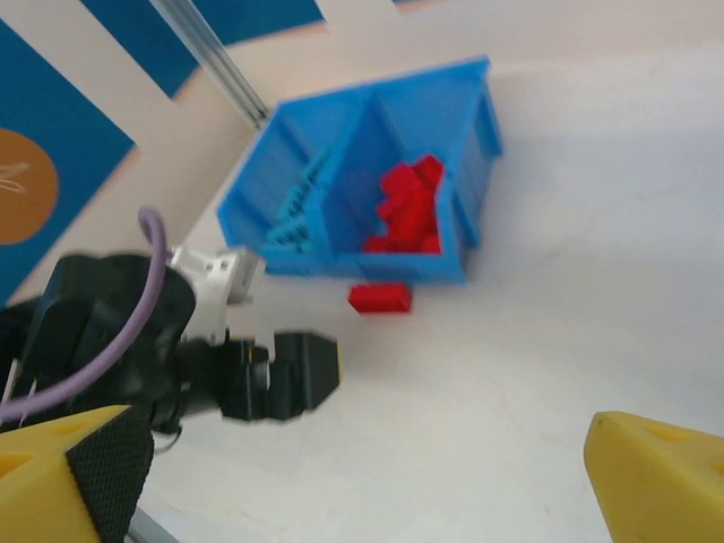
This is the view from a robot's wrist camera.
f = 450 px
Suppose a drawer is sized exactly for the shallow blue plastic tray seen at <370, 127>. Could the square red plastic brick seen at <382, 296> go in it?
Yes.
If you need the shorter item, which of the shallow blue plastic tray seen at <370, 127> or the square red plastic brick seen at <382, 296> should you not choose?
The shallow blue plastic tray.
